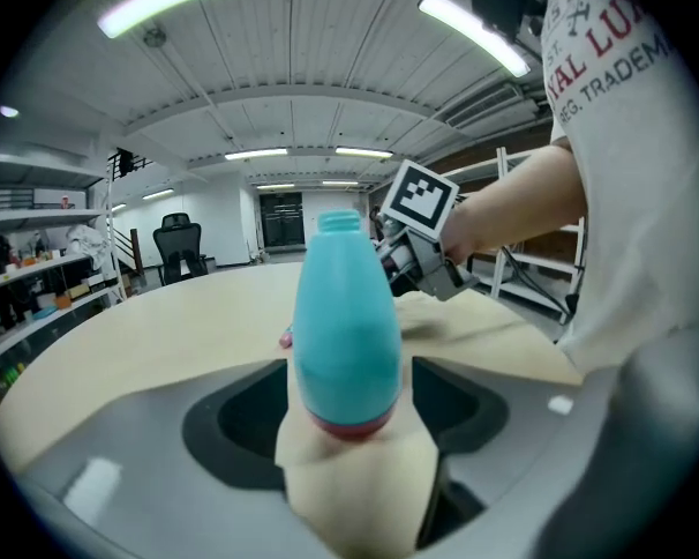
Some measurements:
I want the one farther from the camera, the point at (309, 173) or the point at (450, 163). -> The point at (309, 173) sits farther back.
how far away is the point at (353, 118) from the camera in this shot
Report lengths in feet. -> Close to 7.9 ft.
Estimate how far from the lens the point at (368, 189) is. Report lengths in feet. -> It's about 18.5 ft away.
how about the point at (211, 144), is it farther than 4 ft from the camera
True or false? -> True
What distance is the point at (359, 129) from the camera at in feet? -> The depth is 9.2 ft.
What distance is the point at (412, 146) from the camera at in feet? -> Close to 11.1 ft.
